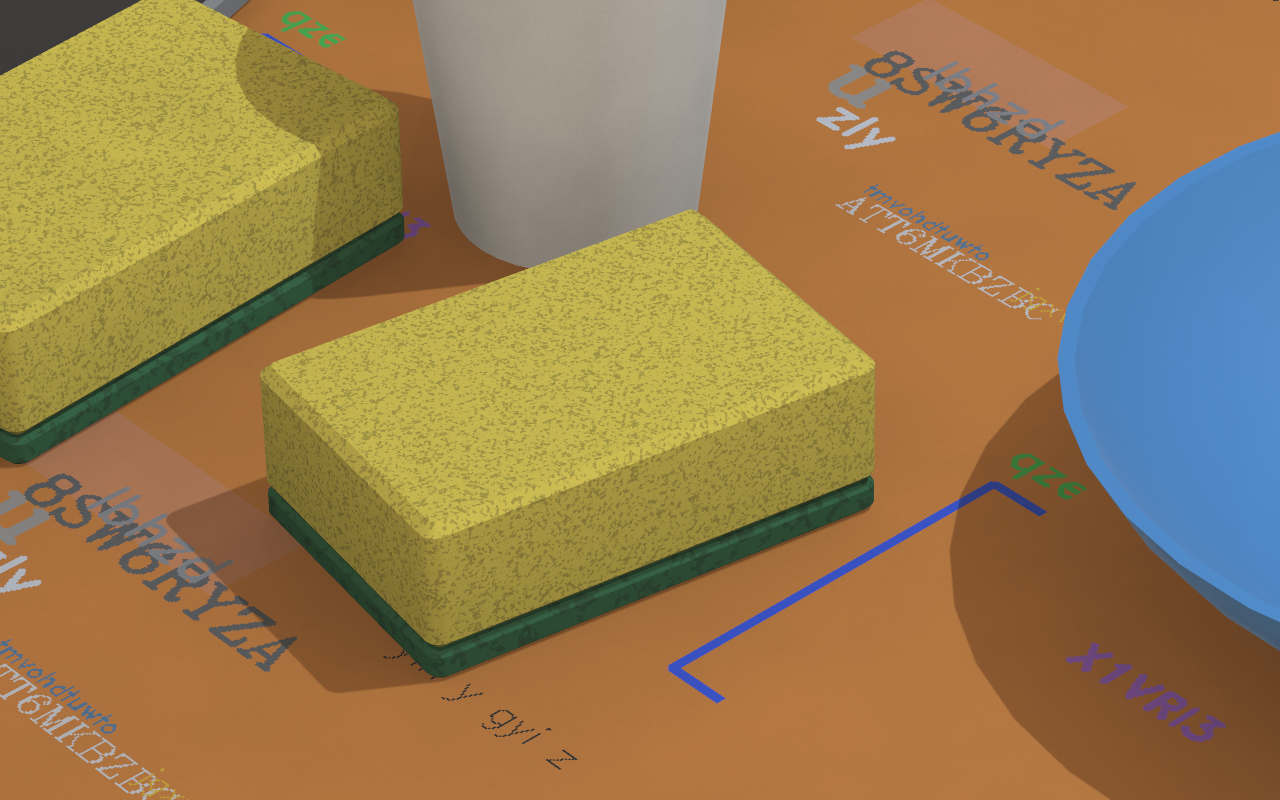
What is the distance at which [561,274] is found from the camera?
103.5cm

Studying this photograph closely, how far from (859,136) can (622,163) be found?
72 mm

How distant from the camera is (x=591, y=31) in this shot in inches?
41.49

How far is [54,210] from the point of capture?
1.056 m

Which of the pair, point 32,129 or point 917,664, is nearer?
point 917,664

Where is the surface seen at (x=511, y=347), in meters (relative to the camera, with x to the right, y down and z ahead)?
(-0.023, -0.009, 1.016)

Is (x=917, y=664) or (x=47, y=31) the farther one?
(x=47, y=31)

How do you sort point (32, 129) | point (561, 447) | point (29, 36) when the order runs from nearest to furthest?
point (561, 447) → point (32, 129) → point (29, 36)

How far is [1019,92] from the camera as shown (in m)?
1.143

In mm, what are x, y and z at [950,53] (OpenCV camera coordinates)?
(63, -70, 1155)

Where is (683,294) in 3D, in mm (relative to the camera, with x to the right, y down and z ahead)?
(8, -19, 1029)

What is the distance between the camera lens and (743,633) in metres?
1.002

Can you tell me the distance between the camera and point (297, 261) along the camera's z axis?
1.080m

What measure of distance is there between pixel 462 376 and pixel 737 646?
0.068 meters

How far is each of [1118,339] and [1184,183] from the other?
40mm

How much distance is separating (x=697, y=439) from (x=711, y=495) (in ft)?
0.045

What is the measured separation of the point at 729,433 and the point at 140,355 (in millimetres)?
123

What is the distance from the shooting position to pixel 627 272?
1035 mm

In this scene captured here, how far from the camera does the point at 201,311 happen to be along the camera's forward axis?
41.92 inches

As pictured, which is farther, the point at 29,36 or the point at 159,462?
the point at 29,36

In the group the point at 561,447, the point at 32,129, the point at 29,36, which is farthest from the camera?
the point at 29,36

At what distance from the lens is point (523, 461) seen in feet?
3.243
